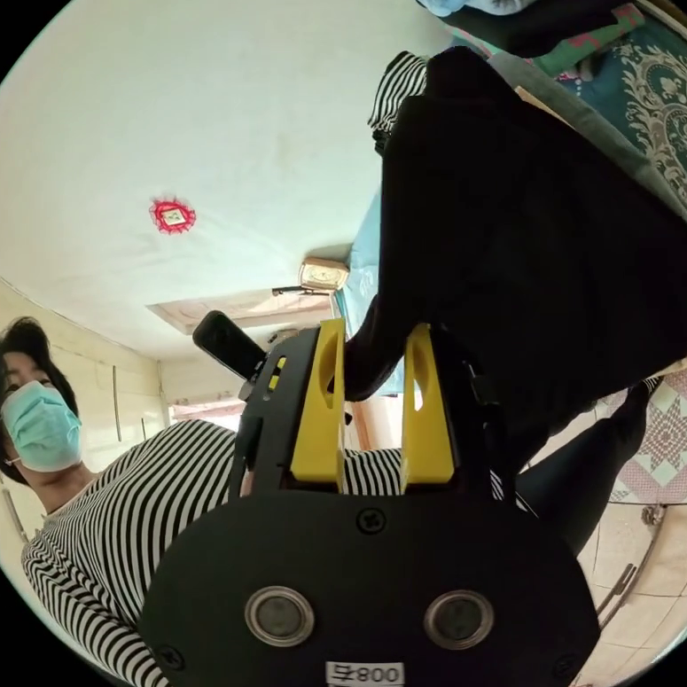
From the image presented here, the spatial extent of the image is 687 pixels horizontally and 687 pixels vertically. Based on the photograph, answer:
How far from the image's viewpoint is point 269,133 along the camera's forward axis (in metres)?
0.748

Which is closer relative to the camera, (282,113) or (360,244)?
(282,113)

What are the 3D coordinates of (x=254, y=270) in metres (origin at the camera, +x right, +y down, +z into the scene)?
(-0.694, -0.549, 1.818)

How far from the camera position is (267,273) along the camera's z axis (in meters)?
1.888

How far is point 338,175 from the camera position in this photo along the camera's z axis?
3.413 ft

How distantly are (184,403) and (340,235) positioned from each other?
373.0cm

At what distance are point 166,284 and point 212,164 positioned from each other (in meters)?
1.231

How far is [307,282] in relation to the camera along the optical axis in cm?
204.4

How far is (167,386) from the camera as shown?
3.584 m

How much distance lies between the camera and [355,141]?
0.850 m

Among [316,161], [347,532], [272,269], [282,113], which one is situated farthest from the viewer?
[272,269]

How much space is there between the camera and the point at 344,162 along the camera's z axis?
0.965 metres

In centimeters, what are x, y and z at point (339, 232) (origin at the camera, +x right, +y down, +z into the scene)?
(-3.5, -72.2, 153.1)

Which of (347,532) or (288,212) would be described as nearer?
(347,532)

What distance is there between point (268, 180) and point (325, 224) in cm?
49.7

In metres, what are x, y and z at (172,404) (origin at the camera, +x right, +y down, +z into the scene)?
(-2.843, 1.023, 3.555)

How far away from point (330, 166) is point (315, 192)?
186 millimetres

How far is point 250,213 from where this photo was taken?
1200mm

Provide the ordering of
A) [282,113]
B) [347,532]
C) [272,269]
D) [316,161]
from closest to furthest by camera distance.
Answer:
[347,532]
[282,113]
[316,161]
[272,269]

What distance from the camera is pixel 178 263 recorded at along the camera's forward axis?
147.0 centimetres

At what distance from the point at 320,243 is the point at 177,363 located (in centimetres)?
352.3

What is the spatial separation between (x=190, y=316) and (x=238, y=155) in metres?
2.262

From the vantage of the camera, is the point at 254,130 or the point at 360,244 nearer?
the point at 254,130
